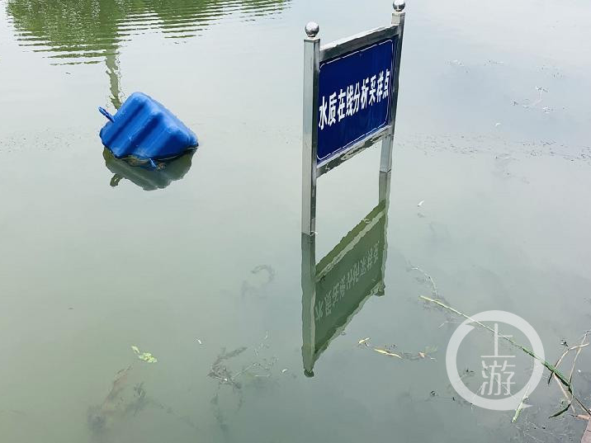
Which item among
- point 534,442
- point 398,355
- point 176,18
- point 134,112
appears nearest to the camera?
point 534,442

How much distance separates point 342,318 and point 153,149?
3.19 meters

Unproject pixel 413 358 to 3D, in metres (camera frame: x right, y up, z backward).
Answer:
(0.77, -0.89, -3.58)

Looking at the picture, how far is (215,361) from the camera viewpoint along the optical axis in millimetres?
3541

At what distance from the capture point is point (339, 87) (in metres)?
4.35

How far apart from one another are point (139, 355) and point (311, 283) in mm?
1451

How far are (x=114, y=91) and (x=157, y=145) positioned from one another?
97.3 inches

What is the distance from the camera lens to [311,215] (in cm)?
466

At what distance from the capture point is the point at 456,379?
3.41m

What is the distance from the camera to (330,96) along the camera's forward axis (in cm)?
425

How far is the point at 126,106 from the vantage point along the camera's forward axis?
19.7 ft

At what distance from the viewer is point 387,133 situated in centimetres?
548

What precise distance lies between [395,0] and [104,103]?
14.5 ft

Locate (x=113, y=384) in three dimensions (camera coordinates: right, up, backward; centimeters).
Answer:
(-112, -100, -336)

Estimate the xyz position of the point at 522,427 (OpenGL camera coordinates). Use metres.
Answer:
(1.28, -1.16, -3.10)

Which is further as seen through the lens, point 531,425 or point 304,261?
point 304,261

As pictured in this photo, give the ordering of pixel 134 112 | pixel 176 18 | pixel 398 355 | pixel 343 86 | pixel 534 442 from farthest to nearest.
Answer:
pixel 176 18 > pixel 134 112 > pixel 343 86 > pixel 398 355 > pixel 534 442

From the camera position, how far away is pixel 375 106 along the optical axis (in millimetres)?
5053

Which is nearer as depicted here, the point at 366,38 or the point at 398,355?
the point at 398,355

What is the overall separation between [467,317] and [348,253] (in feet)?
3.91

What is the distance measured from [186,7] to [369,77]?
10093 millimetres

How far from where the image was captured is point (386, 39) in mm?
4850

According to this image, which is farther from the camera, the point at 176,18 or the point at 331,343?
the point at 176,18
